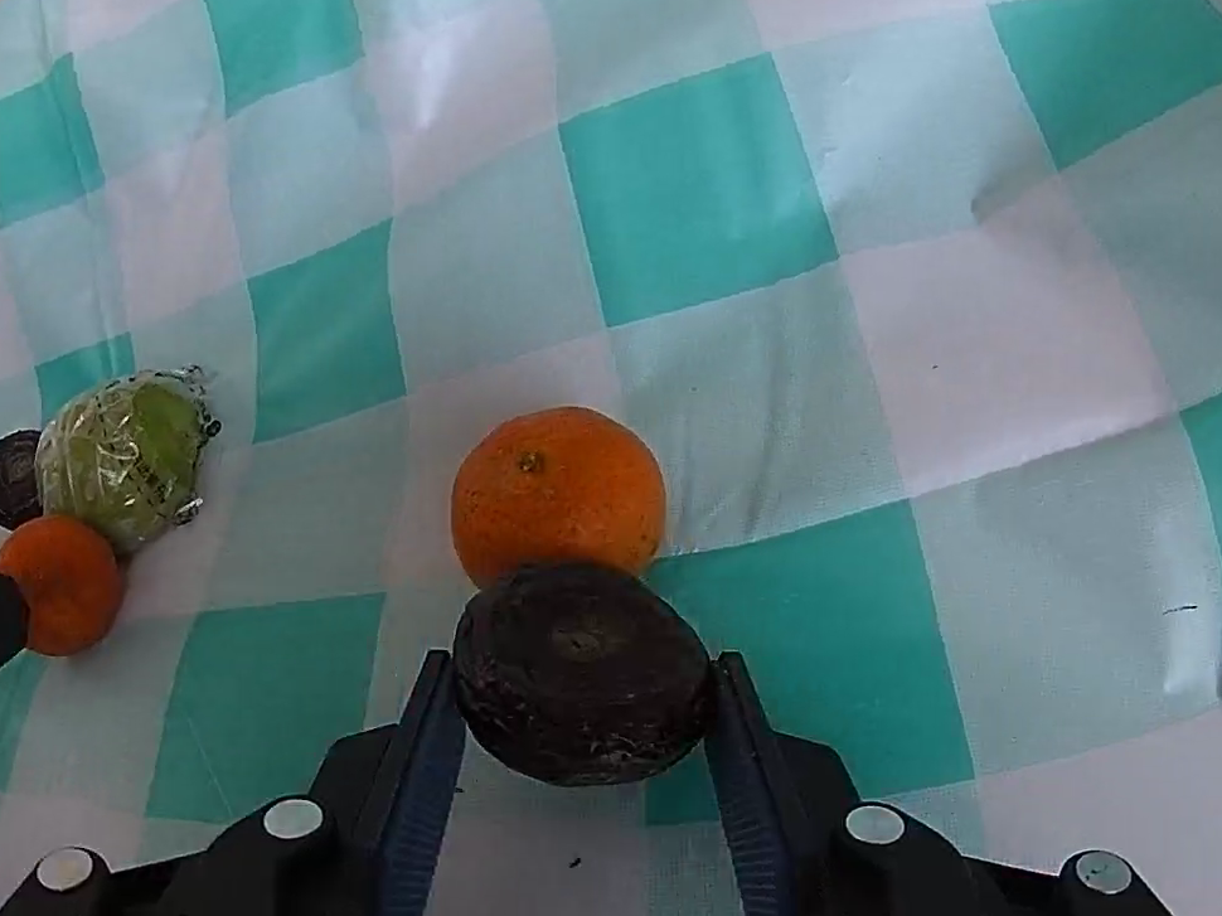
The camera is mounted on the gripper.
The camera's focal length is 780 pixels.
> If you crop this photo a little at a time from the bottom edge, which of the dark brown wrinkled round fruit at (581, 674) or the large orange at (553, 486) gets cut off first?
The dark brown wrinkled round fruit.
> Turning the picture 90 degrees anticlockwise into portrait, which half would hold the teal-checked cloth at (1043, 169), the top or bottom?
Top.
